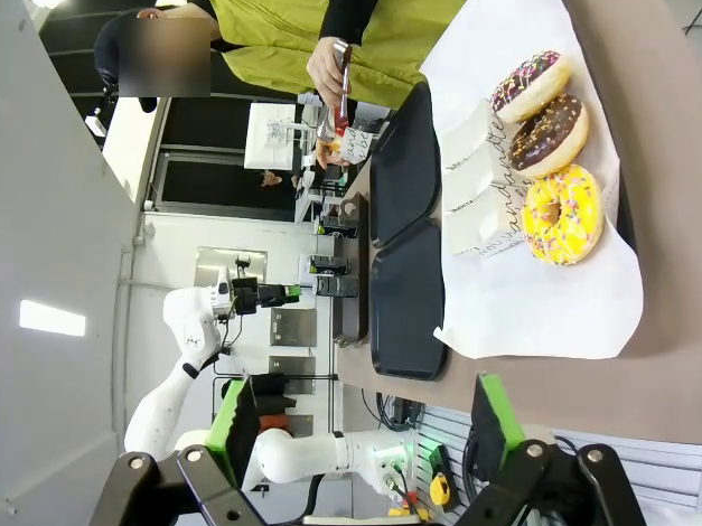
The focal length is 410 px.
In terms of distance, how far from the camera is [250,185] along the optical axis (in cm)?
426.6

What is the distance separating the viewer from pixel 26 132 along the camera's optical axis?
5.620ft

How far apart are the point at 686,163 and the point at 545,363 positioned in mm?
241

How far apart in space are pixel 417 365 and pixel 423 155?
1.167 feet

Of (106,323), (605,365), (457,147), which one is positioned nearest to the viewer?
(605,365)

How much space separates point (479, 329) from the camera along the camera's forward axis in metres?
0.448

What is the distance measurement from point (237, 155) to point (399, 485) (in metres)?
3.966

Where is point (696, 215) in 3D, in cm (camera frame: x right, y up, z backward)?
(25.1, 3.7, -21.9)

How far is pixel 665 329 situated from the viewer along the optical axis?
0.242m

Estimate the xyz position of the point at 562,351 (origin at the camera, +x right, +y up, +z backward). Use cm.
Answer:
(18.8, -7.8, -32.4)

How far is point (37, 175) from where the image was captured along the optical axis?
6.334 ft

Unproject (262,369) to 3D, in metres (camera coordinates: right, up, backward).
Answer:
(-0.914, -1.102, -4.055)

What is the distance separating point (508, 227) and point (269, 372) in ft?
13.086

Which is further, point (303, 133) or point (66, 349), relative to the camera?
point (303, 133)

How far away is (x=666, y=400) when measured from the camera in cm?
23.1

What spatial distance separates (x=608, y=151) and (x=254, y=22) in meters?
0.686

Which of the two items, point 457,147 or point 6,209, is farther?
point 6,209

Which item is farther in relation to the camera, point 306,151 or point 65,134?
point 306,151

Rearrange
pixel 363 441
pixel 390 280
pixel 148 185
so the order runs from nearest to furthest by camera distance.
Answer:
pixel 390 280, pixel 363 441, pixel 148 185

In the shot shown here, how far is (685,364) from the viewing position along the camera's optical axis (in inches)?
8.63

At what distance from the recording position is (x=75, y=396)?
2.513 meters

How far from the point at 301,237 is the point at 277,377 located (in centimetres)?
149.3

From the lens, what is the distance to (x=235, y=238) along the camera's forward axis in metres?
4.165
